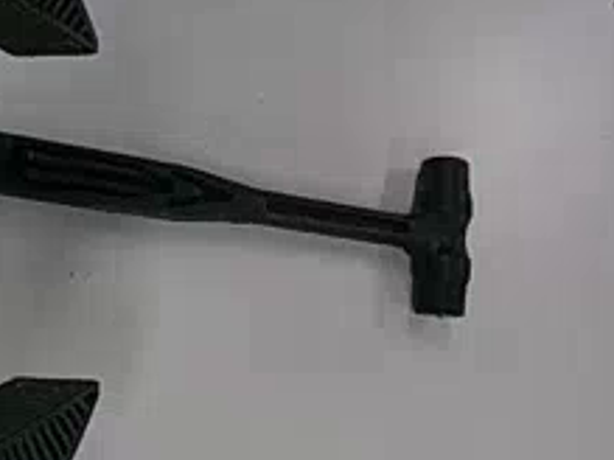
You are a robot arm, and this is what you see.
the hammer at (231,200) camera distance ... 22.6 cm
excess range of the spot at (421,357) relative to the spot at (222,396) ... 4.0 cm
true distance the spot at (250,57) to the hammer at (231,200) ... 6.9 cm
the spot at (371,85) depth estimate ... 28.0 cm
